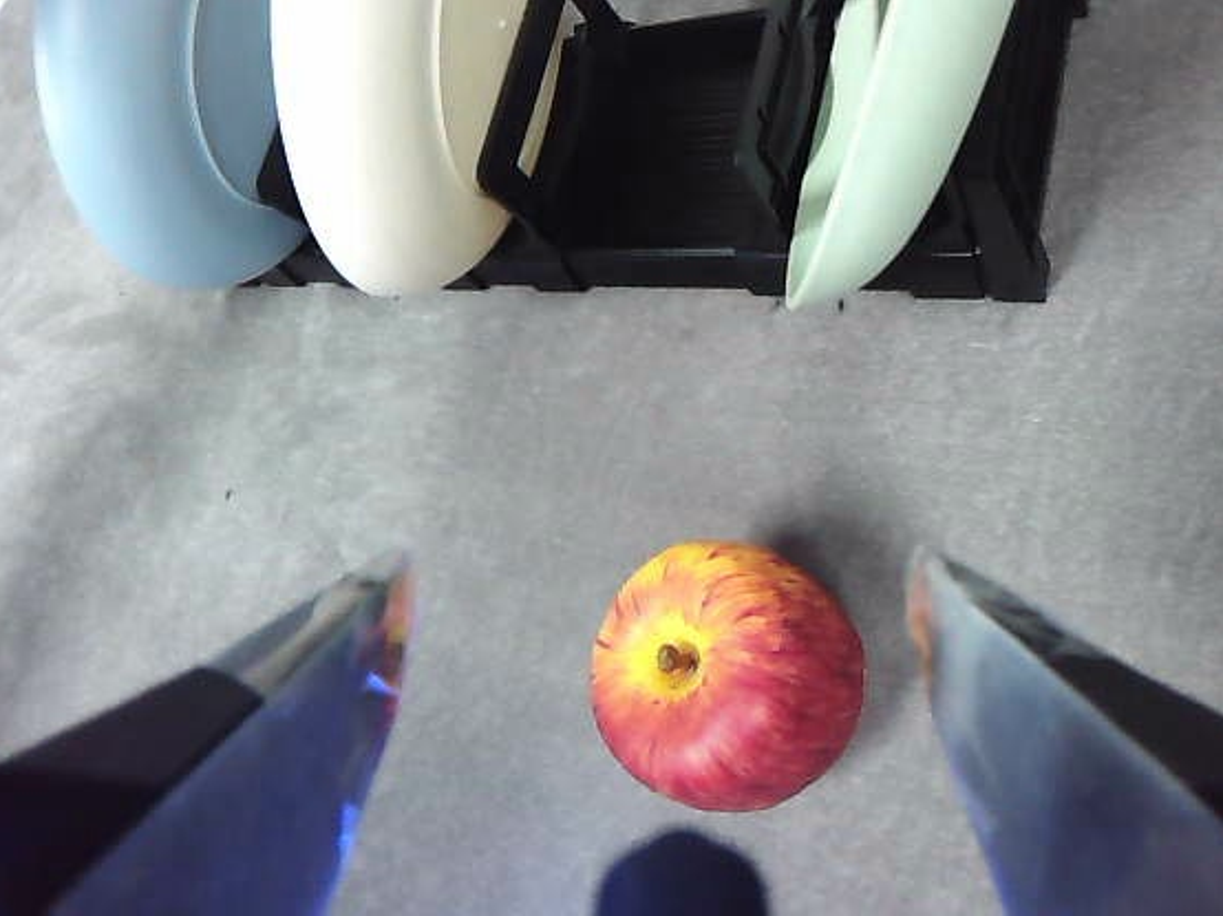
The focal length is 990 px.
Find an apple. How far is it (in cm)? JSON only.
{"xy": [729, 661], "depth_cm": 25.2}
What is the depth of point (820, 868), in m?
0.29
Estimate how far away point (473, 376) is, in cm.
41.7
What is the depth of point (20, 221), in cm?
65.8
